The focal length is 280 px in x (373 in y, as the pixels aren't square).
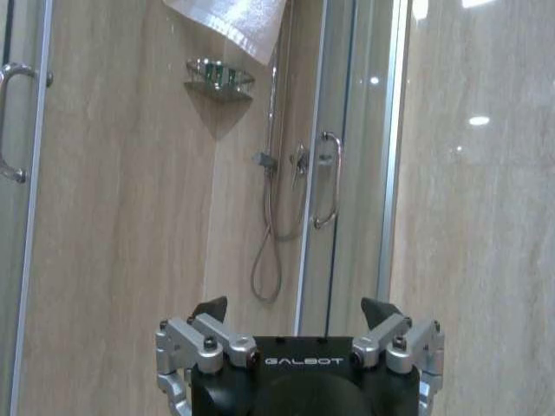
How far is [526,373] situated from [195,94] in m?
1.35

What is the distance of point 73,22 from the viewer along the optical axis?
904 millimetres

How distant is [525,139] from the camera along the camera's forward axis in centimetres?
70.9

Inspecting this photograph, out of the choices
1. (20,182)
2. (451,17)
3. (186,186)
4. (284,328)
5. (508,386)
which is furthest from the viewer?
(186,186)

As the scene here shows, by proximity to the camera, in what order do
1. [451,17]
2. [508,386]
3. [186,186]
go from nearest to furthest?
[508,386]
[451,17]
[186,186]

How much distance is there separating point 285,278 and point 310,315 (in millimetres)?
151

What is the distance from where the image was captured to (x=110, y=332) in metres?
1.06

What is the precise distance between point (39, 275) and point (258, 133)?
0.85 meters

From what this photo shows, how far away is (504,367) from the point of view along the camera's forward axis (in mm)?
696

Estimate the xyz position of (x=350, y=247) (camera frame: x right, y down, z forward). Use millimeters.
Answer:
(231, 92, 952)

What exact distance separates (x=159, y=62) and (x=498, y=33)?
1.16 meters

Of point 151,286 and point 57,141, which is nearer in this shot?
point 57,141

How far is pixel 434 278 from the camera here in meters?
0.80

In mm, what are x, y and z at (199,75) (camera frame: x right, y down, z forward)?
(-376, -459, 1276)

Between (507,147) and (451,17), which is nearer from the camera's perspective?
(507,147)

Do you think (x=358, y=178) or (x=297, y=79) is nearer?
(x=358, y=178)

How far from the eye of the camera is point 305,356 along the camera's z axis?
0.14 m

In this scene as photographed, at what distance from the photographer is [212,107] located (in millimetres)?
1378

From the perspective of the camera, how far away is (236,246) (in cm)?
127.8

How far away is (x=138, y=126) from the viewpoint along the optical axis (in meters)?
1.10

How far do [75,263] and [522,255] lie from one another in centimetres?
132.0

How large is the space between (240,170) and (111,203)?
1.731 ft

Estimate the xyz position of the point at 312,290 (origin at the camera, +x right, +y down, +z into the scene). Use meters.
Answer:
(0.110, 0.216, 1.022)
